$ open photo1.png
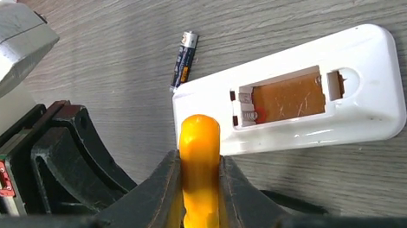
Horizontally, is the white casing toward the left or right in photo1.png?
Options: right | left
right
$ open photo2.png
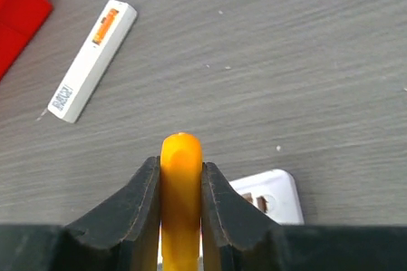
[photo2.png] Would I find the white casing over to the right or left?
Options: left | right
left
